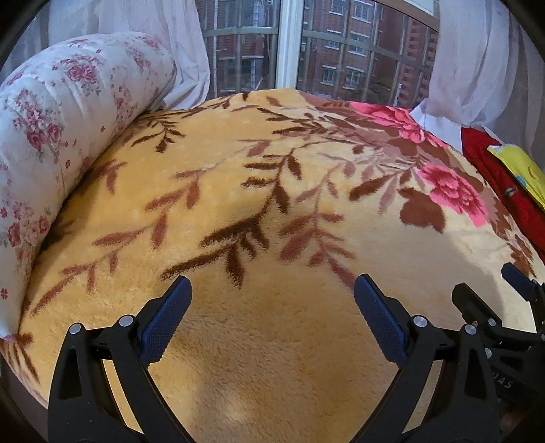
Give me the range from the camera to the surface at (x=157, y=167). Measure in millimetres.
255 mm
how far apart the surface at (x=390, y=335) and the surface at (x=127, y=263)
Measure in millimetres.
200 mm
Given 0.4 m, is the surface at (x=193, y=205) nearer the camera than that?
yes
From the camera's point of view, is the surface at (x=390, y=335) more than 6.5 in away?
no
